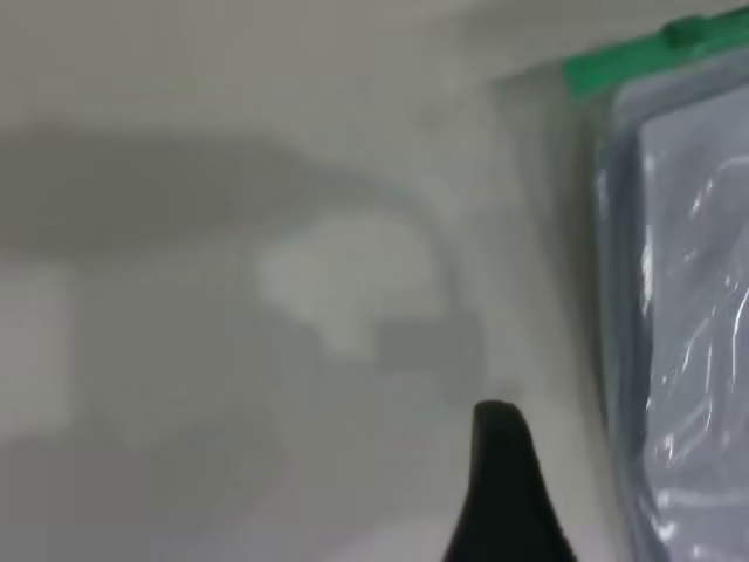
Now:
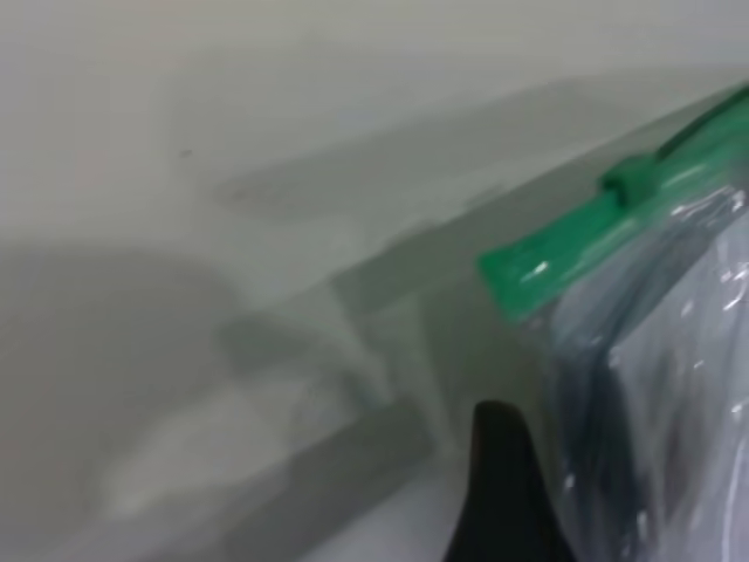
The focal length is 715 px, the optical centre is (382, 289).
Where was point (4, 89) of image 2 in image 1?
out of view
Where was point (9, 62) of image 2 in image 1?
out of view
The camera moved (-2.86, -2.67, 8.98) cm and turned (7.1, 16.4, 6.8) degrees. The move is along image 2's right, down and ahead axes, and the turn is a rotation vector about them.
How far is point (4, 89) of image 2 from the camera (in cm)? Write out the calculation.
Match in image 1: out of view, so can't triangulate
Depth by eye ≈ 11.3 cm
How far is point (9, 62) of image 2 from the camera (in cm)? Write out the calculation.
Match in image 1: out of view, so can't triangulate
Depth by eye ≈ 11.4 cm
